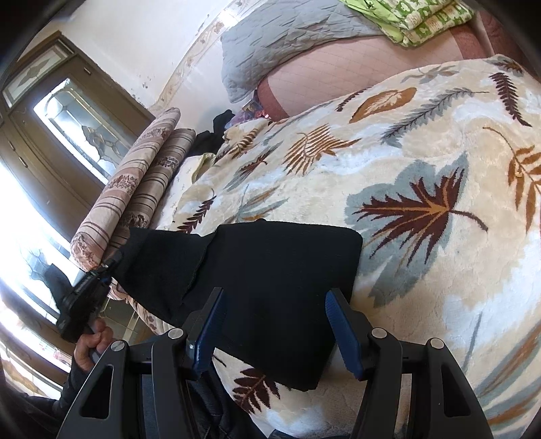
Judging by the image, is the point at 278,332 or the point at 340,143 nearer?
the point at 278,332

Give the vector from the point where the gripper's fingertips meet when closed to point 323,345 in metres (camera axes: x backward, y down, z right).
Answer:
(-0.001, 0.039, 0.035)

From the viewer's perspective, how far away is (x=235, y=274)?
0.190 meters

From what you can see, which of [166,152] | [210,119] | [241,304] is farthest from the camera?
[210,119]

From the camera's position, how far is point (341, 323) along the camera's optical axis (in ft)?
0.284

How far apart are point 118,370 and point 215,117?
4.215ft

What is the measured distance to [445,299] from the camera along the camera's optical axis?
9.6 cm

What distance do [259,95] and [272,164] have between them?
45.2 cm

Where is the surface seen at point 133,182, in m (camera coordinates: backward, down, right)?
(-0.530, -0.176, -0.432)

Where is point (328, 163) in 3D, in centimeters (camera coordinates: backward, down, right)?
(-26.9, -10.4, 7.8)

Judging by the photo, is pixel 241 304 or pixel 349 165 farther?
pixel 349 165

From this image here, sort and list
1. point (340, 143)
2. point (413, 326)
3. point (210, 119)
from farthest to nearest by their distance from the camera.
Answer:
point (210, 119) → point (340, 143) → point (413, 326)

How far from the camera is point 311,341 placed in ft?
0.438

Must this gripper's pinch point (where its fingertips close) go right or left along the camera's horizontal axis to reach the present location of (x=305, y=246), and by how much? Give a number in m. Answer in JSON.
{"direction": "right", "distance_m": 0.027}

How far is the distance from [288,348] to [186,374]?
0.094 meters

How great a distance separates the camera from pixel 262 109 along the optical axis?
0.666 metres

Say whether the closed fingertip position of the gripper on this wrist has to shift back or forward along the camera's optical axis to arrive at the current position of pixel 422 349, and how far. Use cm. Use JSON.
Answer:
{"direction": "back", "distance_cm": 6.9}

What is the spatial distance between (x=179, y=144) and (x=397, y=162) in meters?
0.793

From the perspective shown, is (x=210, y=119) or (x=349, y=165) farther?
(x=210, y=119)

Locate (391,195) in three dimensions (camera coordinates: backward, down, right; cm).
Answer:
(-17.3, -4.1, 11.3)

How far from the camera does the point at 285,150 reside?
15.29 inches

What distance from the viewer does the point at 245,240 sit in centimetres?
20.8

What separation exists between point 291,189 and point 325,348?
21.5 centimetres

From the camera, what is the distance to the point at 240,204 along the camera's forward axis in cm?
35.8

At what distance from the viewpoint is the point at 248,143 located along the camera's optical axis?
61.2cm

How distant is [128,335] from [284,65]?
4.890 feet

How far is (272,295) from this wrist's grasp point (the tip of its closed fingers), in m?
0.034
